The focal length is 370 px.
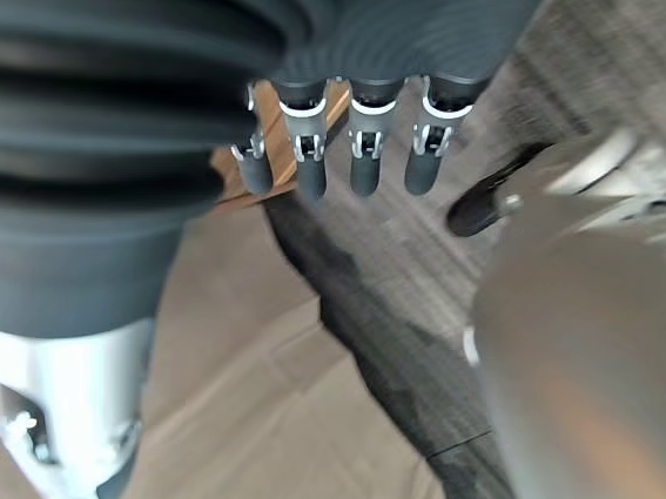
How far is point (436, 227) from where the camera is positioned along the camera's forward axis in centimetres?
62.5

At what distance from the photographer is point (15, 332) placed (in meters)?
0.059

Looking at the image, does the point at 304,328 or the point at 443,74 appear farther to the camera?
the point at 304,328

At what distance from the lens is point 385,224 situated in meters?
0.656

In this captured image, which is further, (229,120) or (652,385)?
(652,385)

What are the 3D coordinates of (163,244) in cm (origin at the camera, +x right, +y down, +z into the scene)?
(-3.1, -0.1, 6.6)

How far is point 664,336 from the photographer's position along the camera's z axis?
0.496 ft

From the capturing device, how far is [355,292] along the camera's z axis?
0.720 metres

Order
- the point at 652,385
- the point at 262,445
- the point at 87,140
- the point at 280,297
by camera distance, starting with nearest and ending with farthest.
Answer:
the point at 87,140, the point at 652,385, the point at 262,445, the point at 280,297

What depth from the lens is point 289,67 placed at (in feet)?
0.268

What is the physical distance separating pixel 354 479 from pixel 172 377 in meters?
0.274

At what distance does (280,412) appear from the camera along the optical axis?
0.480 meters

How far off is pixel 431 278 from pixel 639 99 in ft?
1.195

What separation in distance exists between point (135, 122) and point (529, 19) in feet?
0.274

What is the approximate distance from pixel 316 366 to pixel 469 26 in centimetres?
52.9

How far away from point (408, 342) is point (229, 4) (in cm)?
70.8

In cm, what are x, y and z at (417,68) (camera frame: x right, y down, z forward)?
(2.0, -4.3, 9.1)

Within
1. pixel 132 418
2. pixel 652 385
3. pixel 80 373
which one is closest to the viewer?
pixel 80 373

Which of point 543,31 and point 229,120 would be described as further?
point 543,31

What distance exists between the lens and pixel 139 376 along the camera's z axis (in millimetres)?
84

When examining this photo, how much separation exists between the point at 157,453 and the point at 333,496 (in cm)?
22.3

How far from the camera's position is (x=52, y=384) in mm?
67

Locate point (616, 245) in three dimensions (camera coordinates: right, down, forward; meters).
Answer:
(0.153, -0.002, 0.207)
